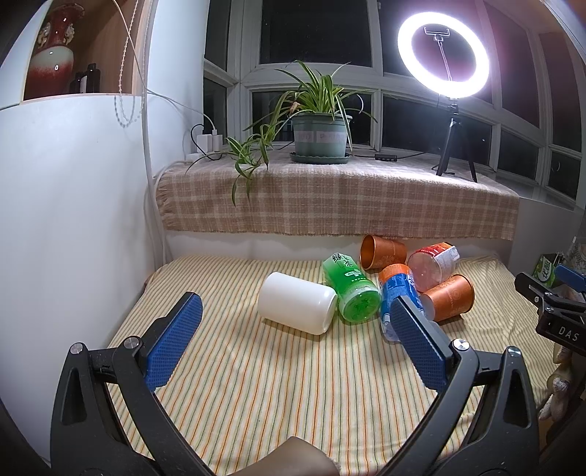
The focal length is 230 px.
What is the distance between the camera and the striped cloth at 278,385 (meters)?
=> Its depth is about 0.226m.
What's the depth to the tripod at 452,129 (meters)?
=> It's roughly 0.416m from the lens.
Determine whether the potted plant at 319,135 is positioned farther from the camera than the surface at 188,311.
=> yes
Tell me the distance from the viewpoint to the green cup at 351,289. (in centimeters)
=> It's about 30.5cm away.
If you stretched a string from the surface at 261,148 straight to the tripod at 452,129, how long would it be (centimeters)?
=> ~46.9cm
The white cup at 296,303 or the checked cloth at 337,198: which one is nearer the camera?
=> The nearer one is the white cup.
